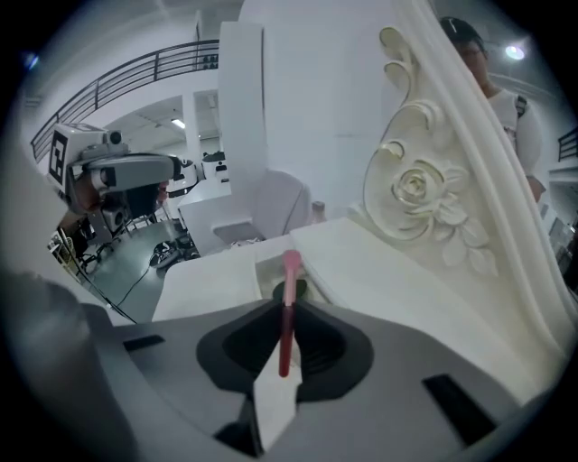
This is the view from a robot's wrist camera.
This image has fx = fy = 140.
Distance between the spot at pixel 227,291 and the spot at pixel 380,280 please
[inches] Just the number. 9.9
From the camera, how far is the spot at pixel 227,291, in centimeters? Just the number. 23.2
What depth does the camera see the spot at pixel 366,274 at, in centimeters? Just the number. 14.7
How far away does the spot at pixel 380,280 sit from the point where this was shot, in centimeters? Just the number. 13.9
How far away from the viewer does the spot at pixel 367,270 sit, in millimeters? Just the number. 153
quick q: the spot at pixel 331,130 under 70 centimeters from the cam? yes
